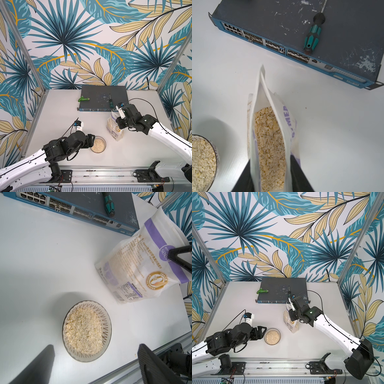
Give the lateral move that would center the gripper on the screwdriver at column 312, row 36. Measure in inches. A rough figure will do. Right by 3 inches
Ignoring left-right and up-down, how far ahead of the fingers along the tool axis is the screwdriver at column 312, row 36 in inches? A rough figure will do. 8 inches
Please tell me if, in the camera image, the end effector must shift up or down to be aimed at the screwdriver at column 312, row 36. Up
